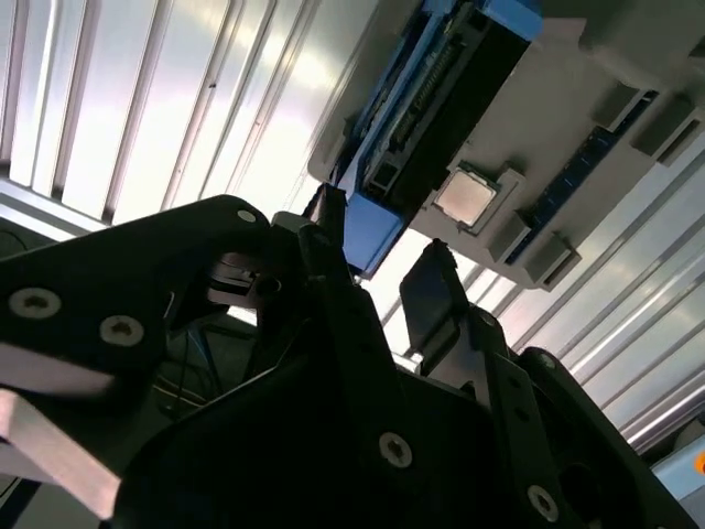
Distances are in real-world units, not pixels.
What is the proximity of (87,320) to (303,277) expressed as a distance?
0.163 feet

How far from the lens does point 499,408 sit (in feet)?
0.288

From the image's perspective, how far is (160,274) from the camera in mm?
83

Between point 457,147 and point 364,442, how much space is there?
11.1 cm

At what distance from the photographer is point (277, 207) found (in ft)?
1.092

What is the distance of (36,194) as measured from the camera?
0.333 m

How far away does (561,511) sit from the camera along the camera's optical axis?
70mm

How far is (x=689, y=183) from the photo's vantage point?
30.9 cm

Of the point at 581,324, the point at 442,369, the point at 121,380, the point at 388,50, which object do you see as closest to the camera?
the point at 121,380

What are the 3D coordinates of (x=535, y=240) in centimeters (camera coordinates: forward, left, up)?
(32.6, -13.9, 1.5)

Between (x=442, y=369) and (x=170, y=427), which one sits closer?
(x=170, y=427)

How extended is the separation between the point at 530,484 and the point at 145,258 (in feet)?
0.262

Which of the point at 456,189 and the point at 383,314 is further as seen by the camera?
the point at 383,314

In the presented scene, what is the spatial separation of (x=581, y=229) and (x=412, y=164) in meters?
0.227

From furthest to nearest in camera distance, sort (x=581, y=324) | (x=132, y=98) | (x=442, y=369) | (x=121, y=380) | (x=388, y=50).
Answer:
(x=581, y=324) > (x=132, y=98) > (x=388, y=50) > (x=442, y=369) > (x=121, y=380)

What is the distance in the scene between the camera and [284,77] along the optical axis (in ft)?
0.931

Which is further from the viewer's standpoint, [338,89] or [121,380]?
[338,89]

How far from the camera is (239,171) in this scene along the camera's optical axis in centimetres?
31.9

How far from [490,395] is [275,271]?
0.057 metres

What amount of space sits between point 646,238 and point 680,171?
5.4cm

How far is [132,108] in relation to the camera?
0.979 feet

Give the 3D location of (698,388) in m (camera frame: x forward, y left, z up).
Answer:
(0.407, -0.328, -0.120)

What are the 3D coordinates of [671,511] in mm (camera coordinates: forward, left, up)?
(85, -63, -49)
